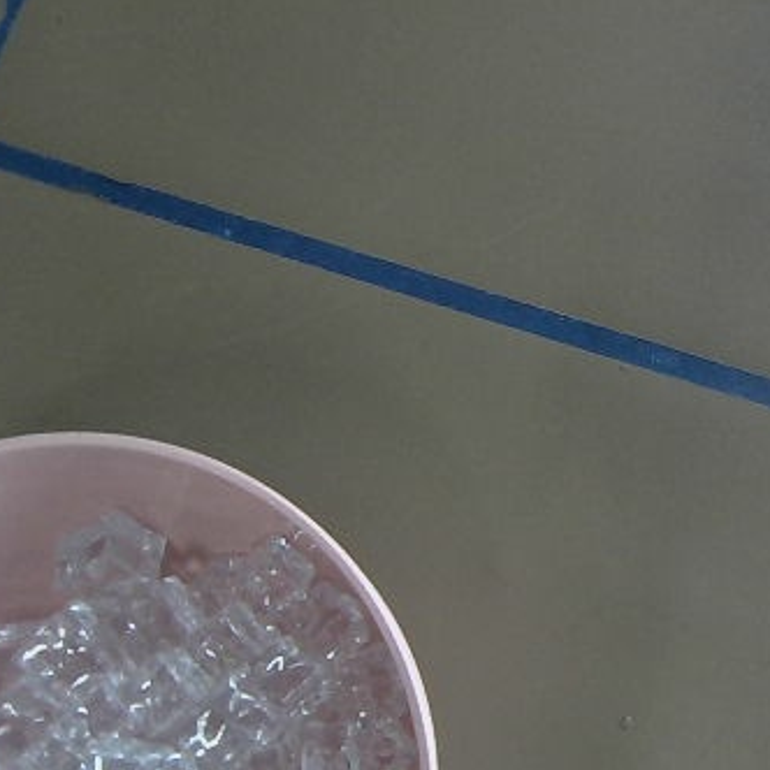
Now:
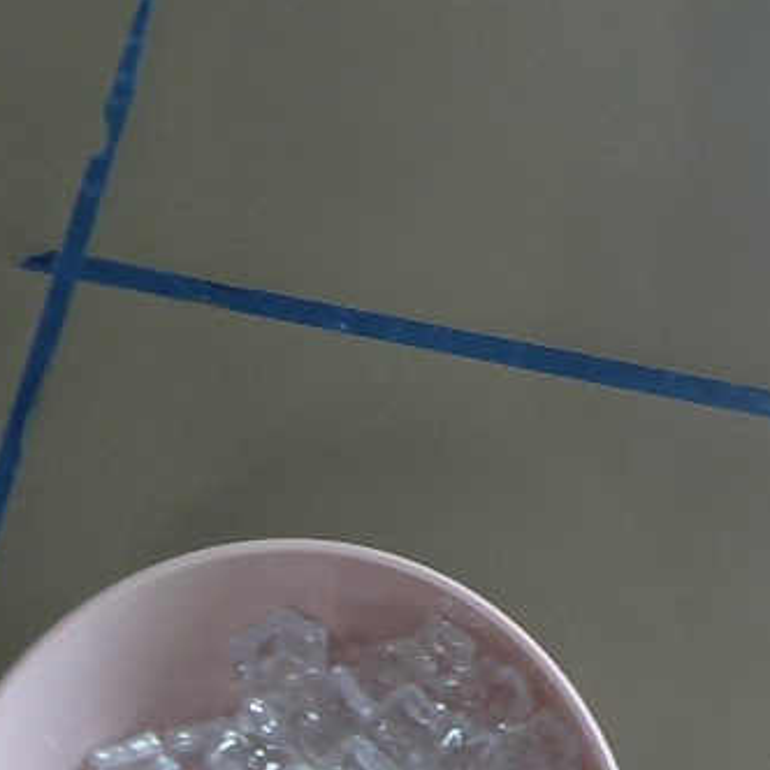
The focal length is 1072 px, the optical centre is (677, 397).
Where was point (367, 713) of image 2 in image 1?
[192, 627]
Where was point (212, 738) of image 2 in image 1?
[25, 637]
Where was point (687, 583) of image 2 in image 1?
[550, 531]
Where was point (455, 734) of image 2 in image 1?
[279, 659]
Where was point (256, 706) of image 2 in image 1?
[76, 608]
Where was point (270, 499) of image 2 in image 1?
[130, 402]
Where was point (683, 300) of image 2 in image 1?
[579, 243]
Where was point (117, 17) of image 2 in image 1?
out of view
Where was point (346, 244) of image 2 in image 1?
[239, 149]
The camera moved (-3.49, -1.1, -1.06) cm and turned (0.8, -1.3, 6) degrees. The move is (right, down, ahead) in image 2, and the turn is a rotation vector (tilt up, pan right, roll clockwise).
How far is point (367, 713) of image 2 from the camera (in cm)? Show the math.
In image 1: (192, 627)
Lens distortion: small
Without the rotation = (192, 627) rotated by (-0.8, 1.3, -6) degrees = (247, 688)
Disparity in x = 247 − 367 = -120 px
Pixels from centre = 247 − 677 = -430 px
Depth = (focal length × move right − pixels from centre × move ahead) ÷ disparity = (1072 × (-3.49) − (-430) × (-1.06)) ÷ (-120) = (-3741.28 − 455.8) ÷ (-120) = -4197.08 ÷ (-120) = 35.0 cm
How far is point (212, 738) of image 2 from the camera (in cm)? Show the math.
In image 1: (25, 637)
Lens distortion: small
Without the rotation = (25, 637) rotated by (-0.8, 1.3, -6) degrees = (85, 715)
Disparity in x = 85 − 212 = -127 px
Pixels from centre = 85 − 677 = -592 px
Depth = (focal length × move right − pixels from centre × move ahead) ÷ disparity = (1072 × (-3.49) − (-592) × (-1.06)) ÷ (-127) = (-3741.28 − 627.52) ÷ (-127) = -4368.8 ÷ (-127) = 34.4 cm
